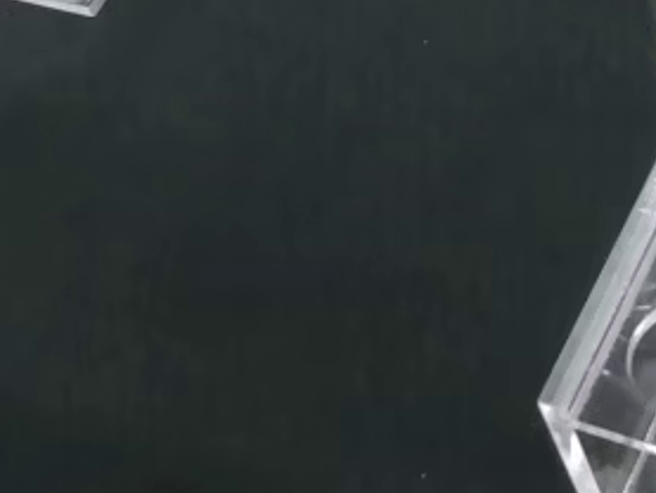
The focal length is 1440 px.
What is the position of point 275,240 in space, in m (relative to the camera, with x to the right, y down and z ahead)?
(-0.011, -0.001, 0.326)

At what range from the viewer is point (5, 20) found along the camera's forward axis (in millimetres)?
395

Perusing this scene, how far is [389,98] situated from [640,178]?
0.066 metres

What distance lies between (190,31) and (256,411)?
0.113 m

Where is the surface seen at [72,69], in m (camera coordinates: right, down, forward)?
(-0.063, -0.043, 0.377)

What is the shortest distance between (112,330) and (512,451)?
98 millimetres

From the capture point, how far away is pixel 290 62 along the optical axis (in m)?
0.356

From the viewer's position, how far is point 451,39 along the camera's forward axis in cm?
34.4

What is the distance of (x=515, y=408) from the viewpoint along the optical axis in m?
0.283

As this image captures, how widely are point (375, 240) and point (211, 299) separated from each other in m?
0.038

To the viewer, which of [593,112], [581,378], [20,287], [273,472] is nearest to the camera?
[581,378]

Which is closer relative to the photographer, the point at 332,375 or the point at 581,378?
the point at 581,378

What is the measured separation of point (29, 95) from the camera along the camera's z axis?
377mm

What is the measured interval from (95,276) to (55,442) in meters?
0.042

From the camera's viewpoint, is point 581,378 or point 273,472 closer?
point 581,378

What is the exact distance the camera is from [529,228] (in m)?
0.306

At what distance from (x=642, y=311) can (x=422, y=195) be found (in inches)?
4.49

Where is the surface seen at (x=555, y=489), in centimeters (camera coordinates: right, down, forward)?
(4.3, 4.6, 27.0)

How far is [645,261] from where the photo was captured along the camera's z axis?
0.210 meters

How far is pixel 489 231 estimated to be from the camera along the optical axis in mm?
309

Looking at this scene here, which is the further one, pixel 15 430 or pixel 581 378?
pixel 15 430

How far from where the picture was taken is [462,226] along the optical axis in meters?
0.312

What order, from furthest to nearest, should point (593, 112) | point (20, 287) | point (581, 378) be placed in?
point (20, 287) > point (593, 112) > point (581, 378)
